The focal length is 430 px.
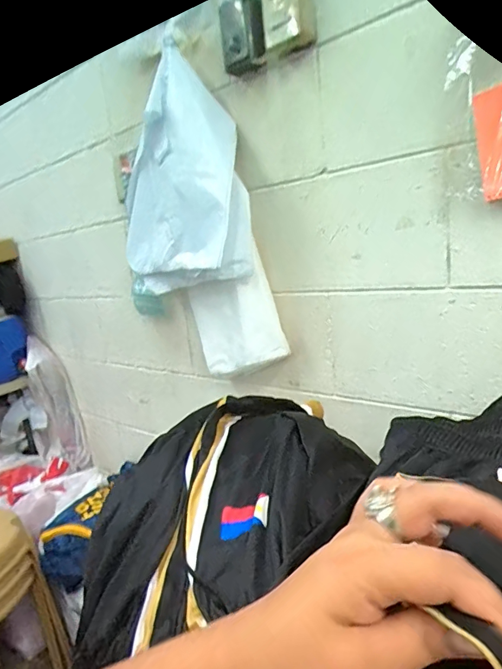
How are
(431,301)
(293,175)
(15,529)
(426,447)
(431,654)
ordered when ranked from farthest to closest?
(15,529)
(293,175)
(431,301)
(426,447)
(431,654)

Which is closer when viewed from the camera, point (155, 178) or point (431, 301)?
point (431, 301)

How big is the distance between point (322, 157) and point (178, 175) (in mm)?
274

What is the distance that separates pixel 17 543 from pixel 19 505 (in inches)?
11.40

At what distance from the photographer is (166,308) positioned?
1078mm

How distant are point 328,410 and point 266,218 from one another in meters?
0.396

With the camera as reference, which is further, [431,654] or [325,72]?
[325,72]

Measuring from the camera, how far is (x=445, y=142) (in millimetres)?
633

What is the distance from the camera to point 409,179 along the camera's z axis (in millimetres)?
680

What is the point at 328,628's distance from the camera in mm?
186

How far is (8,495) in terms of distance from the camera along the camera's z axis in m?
1.327

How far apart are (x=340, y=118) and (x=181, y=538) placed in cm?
68.3

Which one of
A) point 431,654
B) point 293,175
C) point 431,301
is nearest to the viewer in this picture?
point 431,654

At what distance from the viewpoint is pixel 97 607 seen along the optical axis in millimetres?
405

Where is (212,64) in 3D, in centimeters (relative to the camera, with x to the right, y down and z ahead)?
(-7.2, -51.1, 81.7)

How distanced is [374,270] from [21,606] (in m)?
1.088

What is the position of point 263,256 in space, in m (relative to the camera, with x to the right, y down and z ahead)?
(0.024, -0.154, 0.849)

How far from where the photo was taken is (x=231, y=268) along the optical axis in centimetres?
85.1

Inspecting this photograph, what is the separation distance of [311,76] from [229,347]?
0.533m

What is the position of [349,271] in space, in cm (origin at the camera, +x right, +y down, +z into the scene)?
(17.9, -11.3, 78.2)

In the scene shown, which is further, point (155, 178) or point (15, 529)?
point (15, 529)

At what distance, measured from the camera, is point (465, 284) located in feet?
2.155

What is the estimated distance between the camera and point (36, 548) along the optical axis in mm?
1053
